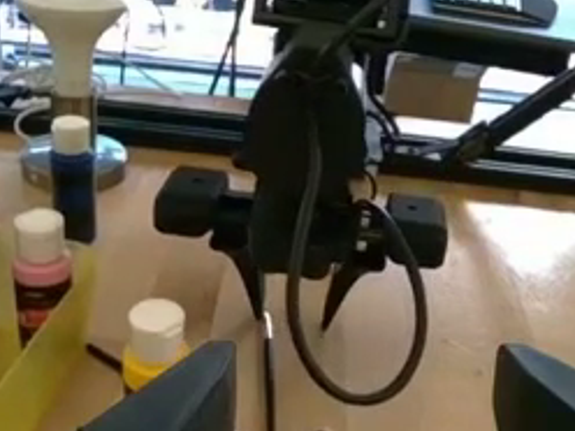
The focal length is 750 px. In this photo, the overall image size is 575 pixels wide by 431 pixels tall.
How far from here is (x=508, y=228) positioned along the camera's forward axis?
702 millimetres

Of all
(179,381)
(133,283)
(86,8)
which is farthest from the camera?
(86,8)

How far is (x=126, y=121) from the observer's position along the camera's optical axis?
31.20 inches

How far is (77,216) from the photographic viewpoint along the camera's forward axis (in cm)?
58.6

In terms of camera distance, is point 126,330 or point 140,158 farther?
point 140,158

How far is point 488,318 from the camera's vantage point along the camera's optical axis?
0.569 meters

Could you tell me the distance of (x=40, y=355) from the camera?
402 millimetres

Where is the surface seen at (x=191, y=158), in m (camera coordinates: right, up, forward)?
(-0.098, 0.057, 0.767)

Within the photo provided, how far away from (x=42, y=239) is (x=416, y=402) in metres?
0.251

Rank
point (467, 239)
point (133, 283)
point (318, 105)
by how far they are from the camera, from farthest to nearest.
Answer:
point (467, 239)
point (133, 283)
point (318, 105)

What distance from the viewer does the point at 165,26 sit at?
331.2 cm

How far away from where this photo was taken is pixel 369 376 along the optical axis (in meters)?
0.494

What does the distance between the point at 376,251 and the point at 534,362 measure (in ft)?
1.255

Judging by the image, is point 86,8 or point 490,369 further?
point 86,8

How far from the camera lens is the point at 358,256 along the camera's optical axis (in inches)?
18.88

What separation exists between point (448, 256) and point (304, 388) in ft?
0.740

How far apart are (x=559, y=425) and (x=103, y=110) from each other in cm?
76.4

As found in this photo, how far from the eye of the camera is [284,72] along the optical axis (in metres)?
0.359

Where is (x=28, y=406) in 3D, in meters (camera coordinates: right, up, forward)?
(-0.140, -0.104, 0.404)

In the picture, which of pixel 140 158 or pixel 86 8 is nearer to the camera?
pixel 86 8

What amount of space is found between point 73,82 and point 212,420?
2.026 ft

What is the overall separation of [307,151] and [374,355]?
19.7cm

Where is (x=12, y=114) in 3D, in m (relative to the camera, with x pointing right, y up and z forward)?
(-0.280, 0.102, 0.771)
